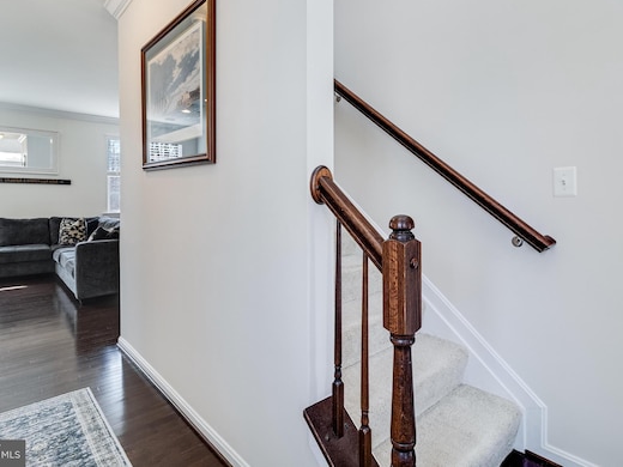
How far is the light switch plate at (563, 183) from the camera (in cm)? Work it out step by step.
Edges: (565, 166), (565, 196)
Actual size ≈ 11.6 cm
Size in pixels = 196 − 166 = 30 px
Focal length ≈ 340 px
Distance = focal length × actual size / size in pixels = 340 × 11.6 / 30 = 131.5 cm
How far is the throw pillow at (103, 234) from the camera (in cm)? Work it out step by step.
Edges: (89, 236), (119, 234)
Actual size ≈ 35.2 cm
Size in pixels = √((119 − 89)² + (236 − 234)²) = 30 px
Distance = focal length × actual size / size in pixels = 340 × 35.2 / 30 = 398.9 cm
